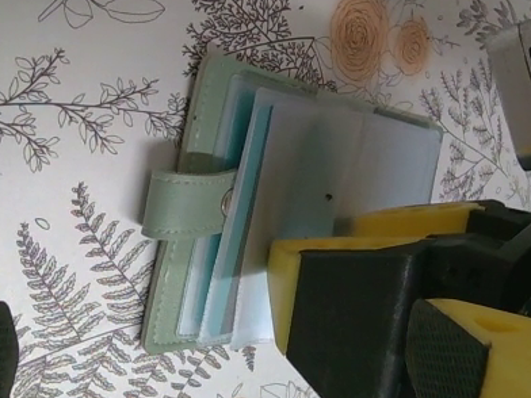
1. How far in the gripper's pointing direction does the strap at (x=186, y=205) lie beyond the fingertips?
That'd be 7.4 centimetres.
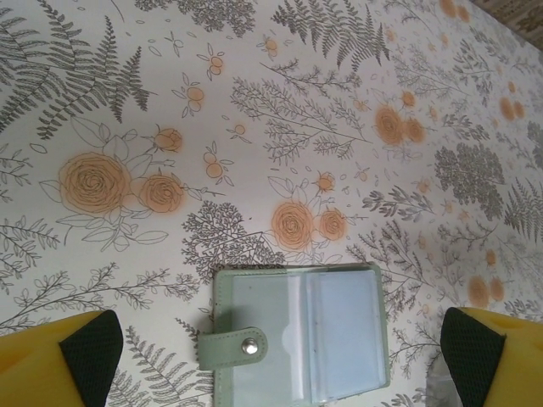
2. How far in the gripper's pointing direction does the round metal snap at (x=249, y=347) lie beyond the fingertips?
That'd be 7.8 centimetres.
